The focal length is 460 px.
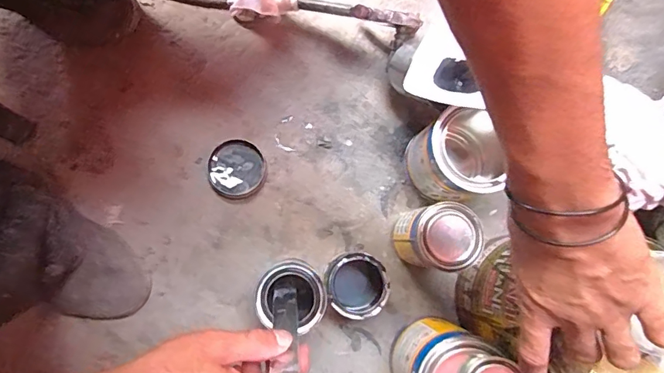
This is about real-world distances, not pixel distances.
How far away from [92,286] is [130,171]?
153 millimetres

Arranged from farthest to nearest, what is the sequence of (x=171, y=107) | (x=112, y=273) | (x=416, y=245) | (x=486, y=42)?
(x=171, y=107) > (x=112, y=273) > (x=416, y=245) > (x=486, y=42)

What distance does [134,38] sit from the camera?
62.7cm

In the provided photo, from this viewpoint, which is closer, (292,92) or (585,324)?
(585,324)

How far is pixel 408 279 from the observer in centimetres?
61.5

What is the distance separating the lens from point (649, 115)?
510mm

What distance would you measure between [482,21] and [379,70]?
440 millimetres

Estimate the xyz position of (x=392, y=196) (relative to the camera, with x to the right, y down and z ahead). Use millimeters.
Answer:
(80, 13, 629)

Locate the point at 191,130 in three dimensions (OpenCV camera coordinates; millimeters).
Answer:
(-192, -77, 614)

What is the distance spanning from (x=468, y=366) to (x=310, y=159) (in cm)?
31.0

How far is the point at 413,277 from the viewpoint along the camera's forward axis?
61.7 cm

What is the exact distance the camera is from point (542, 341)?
0.36 m

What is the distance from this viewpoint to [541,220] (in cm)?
29.8

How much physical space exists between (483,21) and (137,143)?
20.35 inches

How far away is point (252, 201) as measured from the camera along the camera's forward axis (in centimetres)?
61.2

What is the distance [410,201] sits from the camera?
0.63 metres

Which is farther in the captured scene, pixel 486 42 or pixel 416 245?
pixel 416 245

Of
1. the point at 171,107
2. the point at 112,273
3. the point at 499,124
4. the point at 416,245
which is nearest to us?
the point at 499,124

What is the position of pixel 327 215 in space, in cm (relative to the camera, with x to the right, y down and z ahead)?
(-0.8, 3.7, 61.8)

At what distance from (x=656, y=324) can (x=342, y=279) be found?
0.34 m

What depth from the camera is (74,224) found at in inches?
21.34

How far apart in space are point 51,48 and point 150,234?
0.30m

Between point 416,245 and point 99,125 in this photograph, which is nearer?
point 416,245
